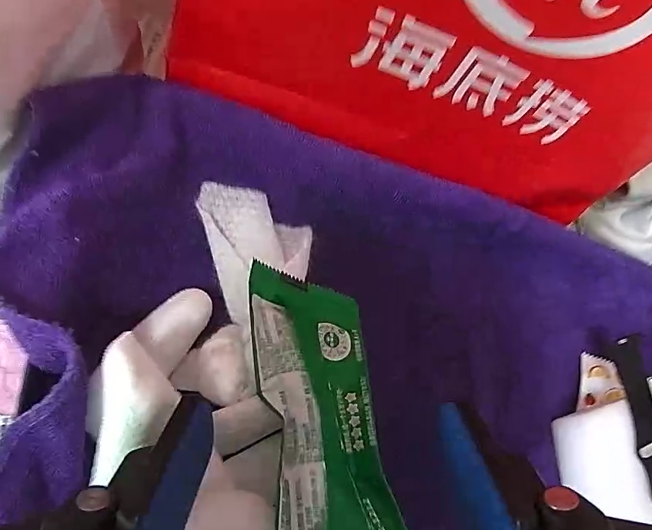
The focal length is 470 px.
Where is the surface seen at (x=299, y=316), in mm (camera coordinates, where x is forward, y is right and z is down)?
(166, -9, 18)

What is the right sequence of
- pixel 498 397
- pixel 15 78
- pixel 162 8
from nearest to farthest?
pixel 15 78 → pixel 162 8 → pixel 498 397

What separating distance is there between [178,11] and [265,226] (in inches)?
3.51

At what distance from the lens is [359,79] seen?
0.166 metres

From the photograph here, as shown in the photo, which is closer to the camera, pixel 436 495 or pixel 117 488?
pixel 117 488

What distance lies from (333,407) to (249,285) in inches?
2.02

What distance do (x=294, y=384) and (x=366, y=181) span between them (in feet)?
0.306

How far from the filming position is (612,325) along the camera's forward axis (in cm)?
24.3

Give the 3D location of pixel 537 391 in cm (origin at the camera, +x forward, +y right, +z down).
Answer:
(21.5, 10.7, 6.3)

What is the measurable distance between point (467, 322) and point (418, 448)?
6.6cm

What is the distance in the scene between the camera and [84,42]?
14.2cm

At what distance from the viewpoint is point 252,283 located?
0.164m

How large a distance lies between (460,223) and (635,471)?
15.1cm

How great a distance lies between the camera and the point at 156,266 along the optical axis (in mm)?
164

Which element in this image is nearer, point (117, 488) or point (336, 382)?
point (117, 488)

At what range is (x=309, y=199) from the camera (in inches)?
7.70

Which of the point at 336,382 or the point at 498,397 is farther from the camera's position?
the point at 498,397

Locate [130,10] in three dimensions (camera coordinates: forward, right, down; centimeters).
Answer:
(15.9, -7.8, -10.3)

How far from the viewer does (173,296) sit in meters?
0.164

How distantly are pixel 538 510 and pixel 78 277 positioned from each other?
0.136 metres

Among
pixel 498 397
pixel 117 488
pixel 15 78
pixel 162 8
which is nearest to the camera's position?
pixel 117 488

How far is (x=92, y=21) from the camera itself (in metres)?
0.141

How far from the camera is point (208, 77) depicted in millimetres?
170
